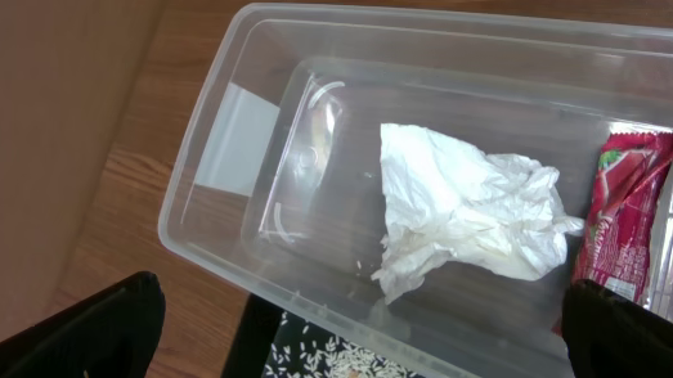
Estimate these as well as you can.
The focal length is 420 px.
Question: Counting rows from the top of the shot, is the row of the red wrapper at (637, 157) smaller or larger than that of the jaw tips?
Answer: The row number is smaller for the red wrapper at (637, 157).

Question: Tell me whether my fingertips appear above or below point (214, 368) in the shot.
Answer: The fingertips appear above point (214, 368) in the shot.

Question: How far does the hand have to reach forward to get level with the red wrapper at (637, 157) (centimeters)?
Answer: 15.5 cm forward.

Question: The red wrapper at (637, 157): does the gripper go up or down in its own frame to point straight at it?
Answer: In gripper coordinates, pointing straight at the red wrapper at (637, 157) requires the gripper to move down.

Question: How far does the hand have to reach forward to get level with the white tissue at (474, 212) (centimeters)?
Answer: 15.4 cm forward.

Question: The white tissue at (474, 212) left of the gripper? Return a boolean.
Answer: false

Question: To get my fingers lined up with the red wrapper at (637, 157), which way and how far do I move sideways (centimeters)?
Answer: Just about 16.7 cm to the right.

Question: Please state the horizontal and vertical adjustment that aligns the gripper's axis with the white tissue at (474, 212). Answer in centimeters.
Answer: The gripper should go 7.1 cm to the right and 8.5 cm down.

